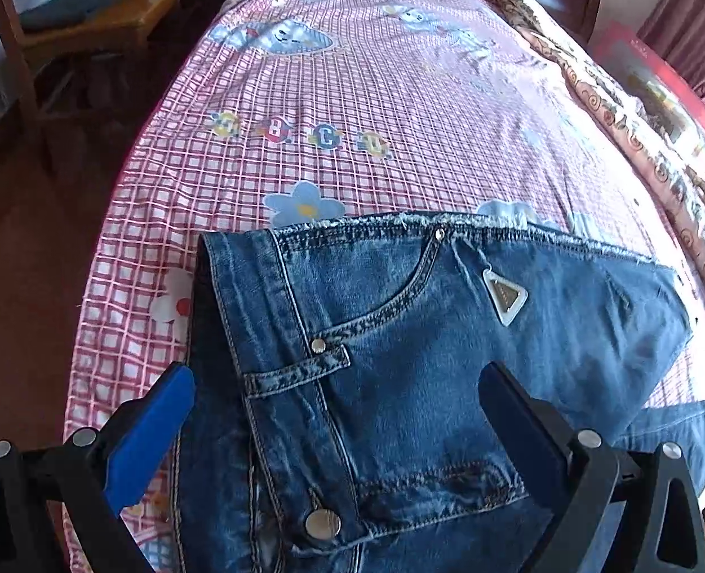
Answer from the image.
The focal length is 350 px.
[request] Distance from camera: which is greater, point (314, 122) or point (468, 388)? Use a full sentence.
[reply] Ranking point (314, 122) and point (468, 388) by depth, the farther comes out as point (314, 122).
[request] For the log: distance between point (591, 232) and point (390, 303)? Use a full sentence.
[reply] The Euclidean distance from point (591, 232) to point (390, 303) measures 37.4 cm.
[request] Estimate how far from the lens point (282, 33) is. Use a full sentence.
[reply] The z-distance from the camera to point (282, 33) is 40.3 cm.
